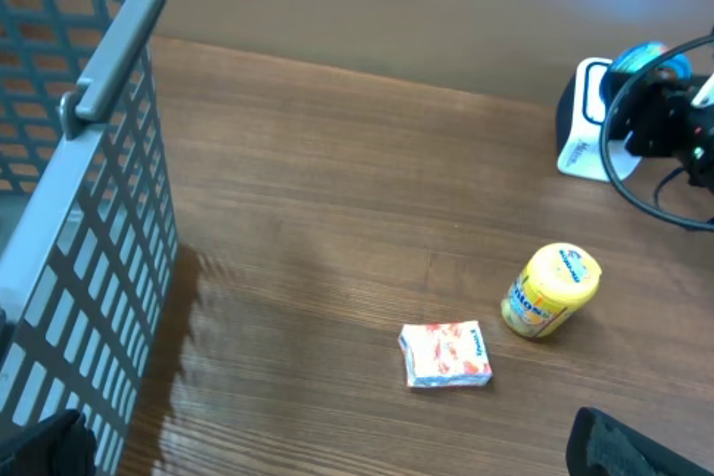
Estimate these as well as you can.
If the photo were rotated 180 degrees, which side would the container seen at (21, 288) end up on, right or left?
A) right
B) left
A
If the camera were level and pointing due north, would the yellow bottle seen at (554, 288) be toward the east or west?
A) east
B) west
A
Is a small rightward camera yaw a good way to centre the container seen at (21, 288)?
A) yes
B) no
B
